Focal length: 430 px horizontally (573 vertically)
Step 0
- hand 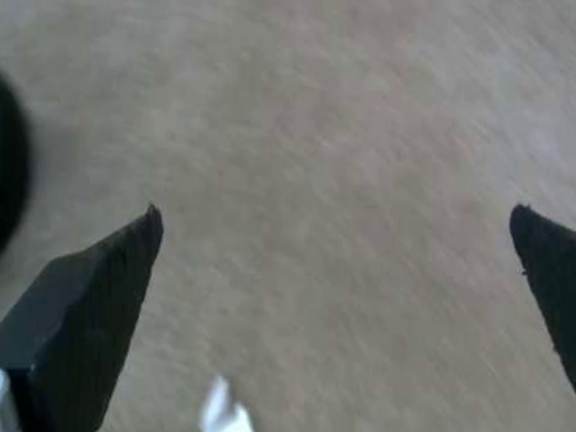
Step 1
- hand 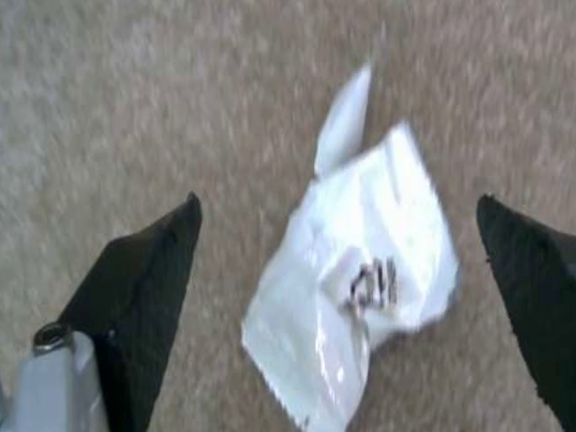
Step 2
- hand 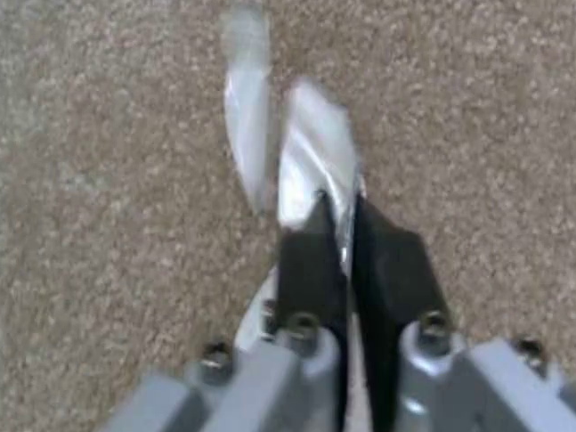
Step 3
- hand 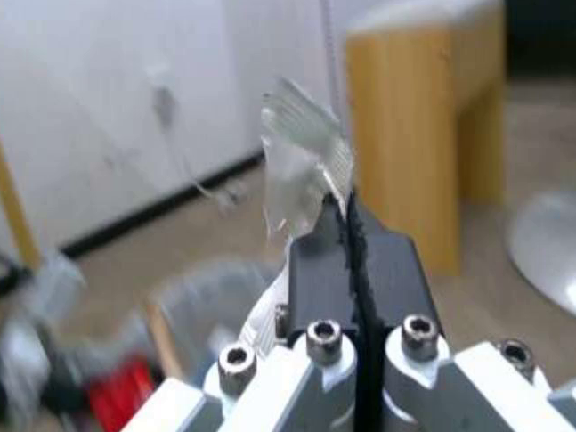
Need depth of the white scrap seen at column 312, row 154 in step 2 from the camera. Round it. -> 0.14 m
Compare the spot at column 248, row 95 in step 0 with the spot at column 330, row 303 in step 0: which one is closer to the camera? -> the spot at column 330, row 303 in step 0
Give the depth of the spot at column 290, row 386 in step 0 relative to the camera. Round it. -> 0.30 m
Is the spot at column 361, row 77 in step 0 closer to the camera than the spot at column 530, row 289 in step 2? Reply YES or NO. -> NO
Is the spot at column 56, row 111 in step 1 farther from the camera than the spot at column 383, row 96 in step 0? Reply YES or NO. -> NO
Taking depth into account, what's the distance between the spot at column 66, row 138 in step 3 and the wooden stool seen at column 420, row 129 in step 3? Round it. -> 1.03 m
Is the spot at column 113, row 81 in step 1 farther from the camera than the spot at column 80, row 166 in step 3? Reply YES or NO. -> NO
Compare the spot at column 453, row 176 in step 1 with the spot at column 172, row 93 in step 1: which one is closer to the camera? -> the spot at column 453, row 176 in step 1
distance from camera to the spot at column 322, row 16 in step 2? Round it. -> 0.16 m
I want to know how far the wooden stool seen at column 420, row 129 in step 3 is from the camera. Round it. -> 0.86 m
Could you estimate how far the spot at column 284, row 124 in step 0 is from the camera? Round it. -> 0.39 m
